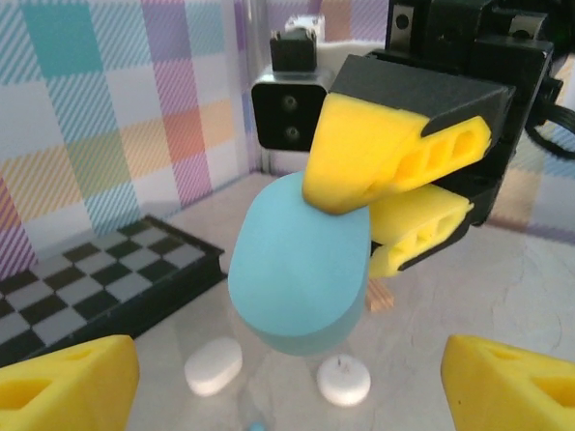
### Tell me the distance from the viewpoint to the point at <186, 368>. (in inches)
~13.9 inches.

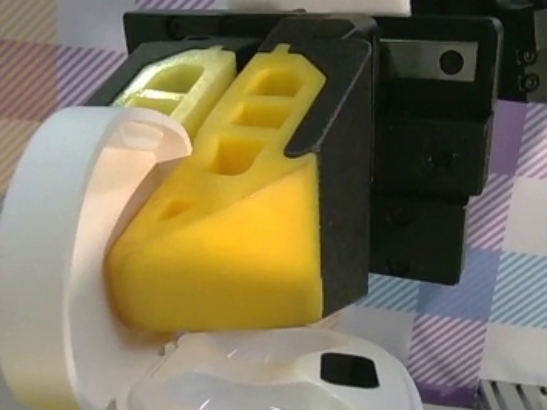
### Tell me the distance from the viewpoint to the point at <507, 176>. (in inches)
~26.0 inches.

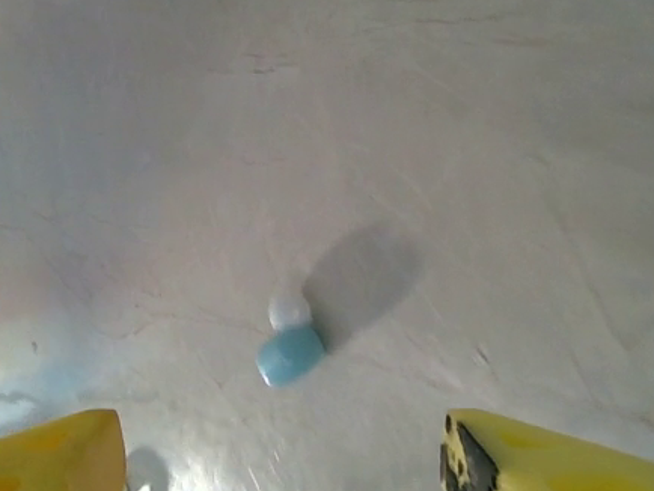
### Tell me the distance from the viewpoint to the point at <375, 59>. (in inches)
~5.8 inches.

